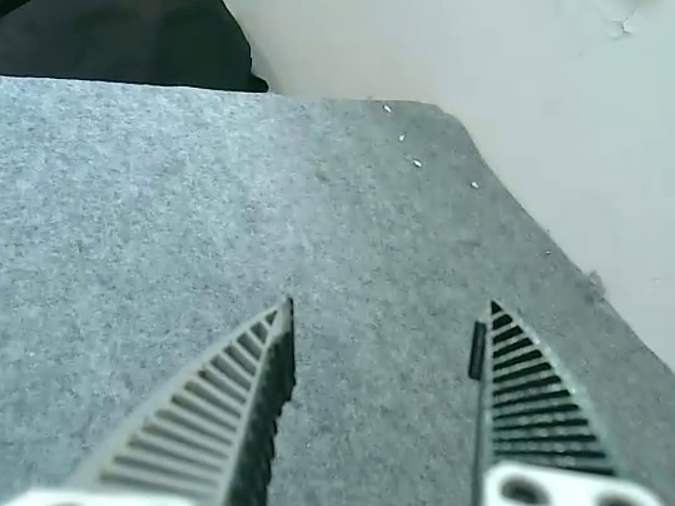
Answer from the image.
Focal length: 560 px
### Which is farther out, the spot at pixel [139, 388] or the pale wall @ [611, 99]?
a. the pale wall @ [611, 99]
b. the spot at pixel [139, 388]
a

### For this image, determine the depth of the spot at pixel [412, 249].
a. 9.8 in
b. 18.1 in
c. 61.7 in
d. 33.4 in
b

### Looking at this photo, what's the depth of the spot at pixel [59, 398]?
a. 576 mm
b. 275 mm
b

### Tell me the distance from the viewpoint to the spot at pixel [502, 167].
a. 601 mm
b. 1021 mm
a

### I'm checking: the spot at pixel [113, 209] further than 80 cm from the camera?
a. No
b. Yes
a

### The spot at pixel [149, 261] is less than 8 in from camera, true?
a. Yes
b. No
b

